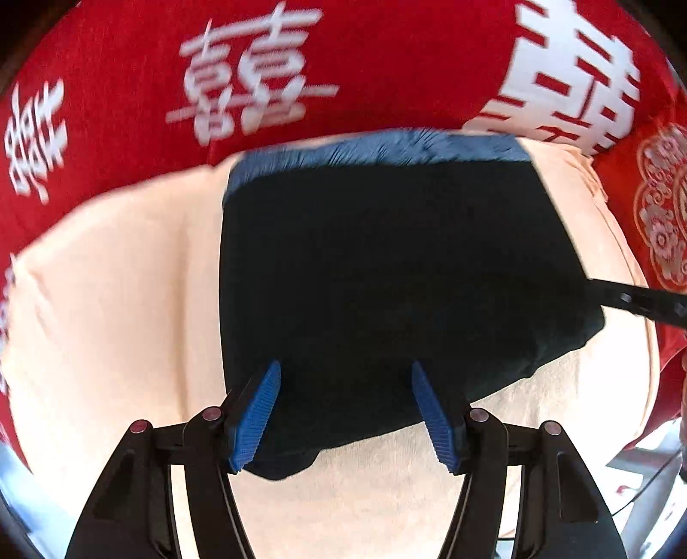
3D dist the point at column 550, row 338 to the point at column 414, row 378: 9.5 cm
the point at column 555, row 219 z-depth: 15.9 cm
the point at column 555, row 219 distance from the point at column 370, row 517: 27.8 cm
